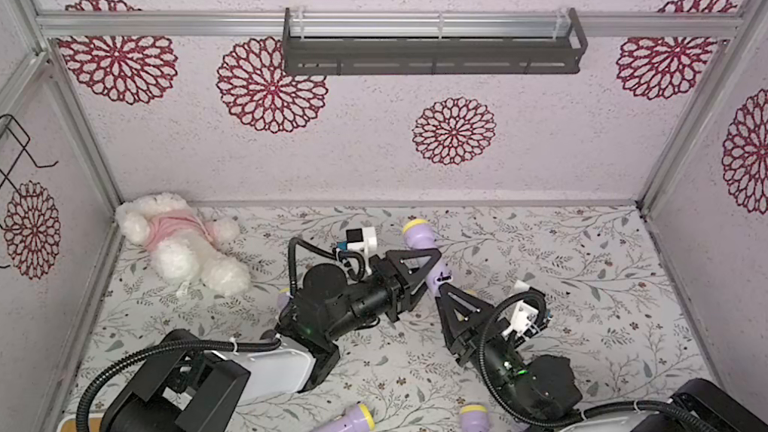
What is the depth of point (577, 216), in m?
1.23
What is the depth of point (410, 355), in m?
1.00
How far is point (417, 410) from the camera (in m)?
0.93
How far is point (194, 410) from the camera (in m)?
0.51
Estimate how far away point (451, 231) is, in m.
1.20
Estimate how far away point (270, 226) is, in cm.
119.9
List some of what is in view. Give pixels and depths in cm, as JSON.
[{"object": "purple flashlight", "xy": [474, 418], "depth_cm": 88.9}, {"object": "purple flashlight", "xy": [359, 418], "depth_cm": 88.6}, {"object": "white plush teddy bear", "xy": [184, 246], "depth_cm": 93.2}]
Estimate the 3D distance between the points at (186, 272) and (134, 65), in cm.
40.1
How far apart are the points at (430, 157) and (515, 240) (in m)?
0.25
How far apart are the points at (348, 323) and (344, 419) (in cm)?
20.9
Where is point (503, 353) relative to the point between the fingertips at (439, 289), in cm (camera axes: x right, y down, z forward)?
7.6, 8.2, -6.0
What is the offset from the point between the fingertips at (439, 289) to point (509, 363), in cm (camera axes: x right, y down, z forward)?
8.1, 9.4, -6.5
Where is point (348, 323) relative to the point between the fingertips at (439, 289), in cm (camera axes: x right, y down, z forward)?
-12.9, 4.6, -3.1
